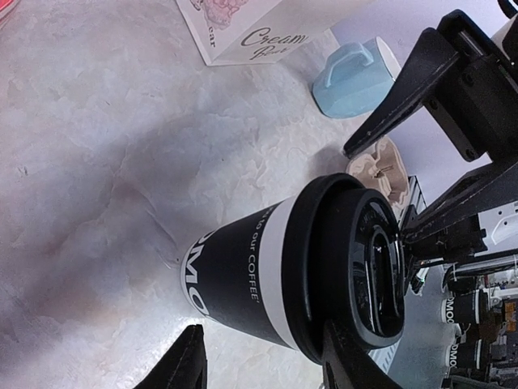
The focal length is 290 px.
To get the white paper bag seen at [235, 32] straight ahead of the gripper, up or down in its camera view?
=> Up
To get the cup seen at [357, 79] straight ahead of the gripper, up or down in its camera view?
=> Up
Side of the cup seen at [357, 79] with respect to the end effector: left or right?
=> Right
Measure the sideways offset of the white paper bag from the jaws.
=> Left by 2.1 centimetres
